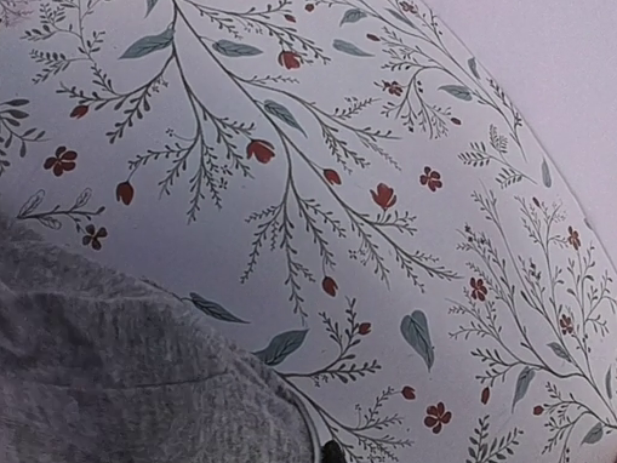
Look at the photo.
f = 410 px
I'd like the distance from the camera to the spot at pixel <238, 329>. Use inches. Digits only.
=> 7.2
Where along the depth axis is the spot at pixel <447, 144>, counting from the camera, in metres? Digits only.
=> 0.267
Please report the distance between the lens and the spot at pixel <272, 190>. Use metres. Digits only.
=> 0.212
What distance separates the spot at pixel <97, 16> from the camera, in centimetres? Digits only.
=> 21.5
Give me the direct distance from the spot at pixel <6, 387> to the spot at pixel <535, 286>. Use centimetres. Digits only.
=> 30.2
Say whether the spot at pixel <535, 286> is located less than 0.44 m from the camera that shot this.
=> yes
